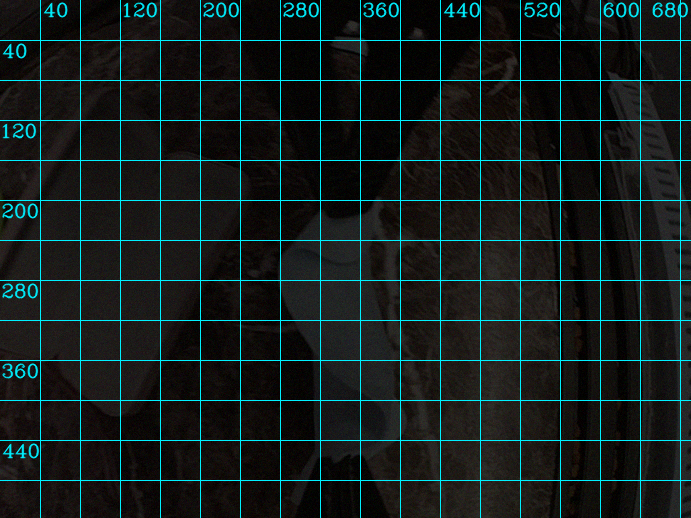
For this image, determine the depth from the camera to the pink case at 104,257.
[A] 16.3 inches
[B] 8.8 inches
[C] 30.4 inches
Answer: B
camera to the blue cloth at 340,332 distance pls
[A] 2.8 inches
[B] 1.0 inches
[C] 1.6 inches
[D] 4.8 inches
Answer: D
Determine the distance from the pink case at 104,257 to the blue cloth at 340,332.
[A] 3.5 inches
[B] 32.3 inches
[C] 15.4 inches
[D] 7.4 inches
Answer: D
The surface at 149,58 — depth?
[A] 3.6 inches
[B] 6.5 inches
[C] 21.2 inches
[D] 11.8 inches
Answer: D
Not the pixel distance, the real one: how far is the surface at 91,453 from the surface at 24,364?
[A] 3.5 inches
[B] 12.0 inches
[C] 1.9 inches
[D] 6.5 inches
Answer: A
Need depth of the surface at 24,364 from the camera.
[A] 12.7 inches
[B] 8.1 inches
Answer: B
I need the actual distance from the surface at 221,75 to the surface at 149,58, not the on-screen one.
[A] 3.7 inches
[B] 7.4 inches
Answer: A
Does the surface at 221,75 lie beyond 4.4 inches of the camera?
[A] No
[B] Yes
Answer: B
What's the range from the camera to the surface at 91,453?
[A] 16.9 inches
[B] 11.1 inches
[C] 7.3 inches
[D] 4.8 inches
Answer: C
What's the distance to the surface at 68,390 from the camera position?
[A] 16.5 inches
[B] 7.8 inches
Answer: B
